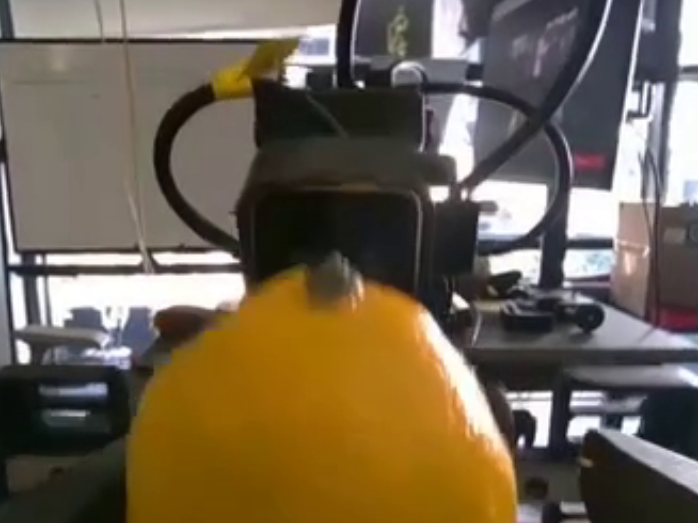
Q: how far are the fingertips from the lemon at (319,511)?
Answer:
3.4cm
